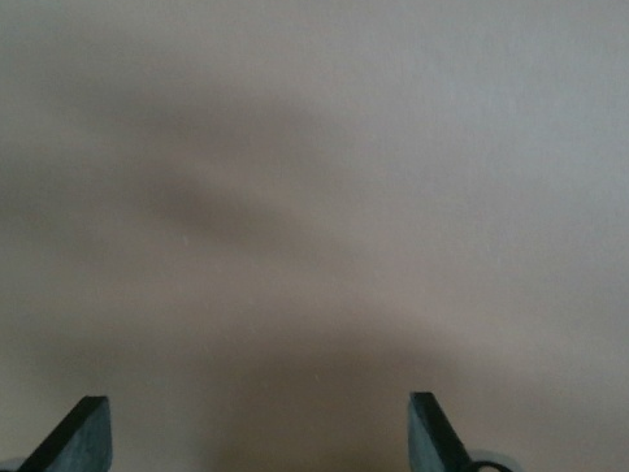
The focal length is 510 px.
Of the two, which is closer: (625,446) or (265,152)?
(265,152)

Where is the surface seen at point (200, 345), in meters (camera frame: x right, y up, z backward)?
(-0.085, -0.082, -0.378)

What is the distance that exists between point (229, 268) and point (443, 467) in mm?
258

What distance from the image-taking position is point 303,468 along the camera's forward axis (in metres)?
0.411

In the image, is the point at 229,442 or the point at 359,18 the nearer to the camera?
the point at 359,18

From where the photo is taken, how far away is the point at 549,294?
361 millimetres

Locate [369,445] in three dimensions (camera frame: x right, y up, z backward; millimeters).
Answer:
(43, -164, -402)

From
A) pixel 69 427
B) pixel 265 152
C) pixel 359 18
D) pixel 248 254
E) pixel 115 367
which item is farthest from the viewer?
pixel 115 367

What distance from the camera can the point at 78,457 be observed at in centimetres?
12.8

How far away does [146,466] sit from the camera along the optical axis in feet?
1.358

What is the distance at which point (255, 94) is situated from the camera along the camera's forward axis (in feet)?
1.051

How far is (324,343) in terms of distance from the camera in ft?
1.232

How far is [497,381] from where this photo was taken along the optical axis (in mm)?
382

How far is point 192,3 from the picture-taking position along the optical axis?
0.303 m

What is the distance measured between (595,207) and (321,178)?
0.603 feet

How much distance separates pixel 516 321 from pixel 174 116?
0.911ft

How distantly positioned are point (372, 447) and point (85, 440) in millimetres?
312

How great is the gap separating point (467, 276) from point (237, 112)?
19.4cm

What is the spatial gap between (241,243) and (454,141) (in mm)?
159

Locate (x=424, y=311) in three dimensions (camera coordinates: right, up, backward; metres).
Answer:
(0.078, -0.054, -0.366)

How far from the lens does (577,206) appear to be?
341 millimetres

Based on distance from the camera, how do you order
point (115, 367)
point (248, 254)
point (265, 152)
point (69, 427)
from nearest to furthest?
point (69, 427) < point (265, 152) < point (248, 254) < point (115, 367)

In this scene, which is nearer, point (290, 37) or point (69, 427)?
point (69, 427)
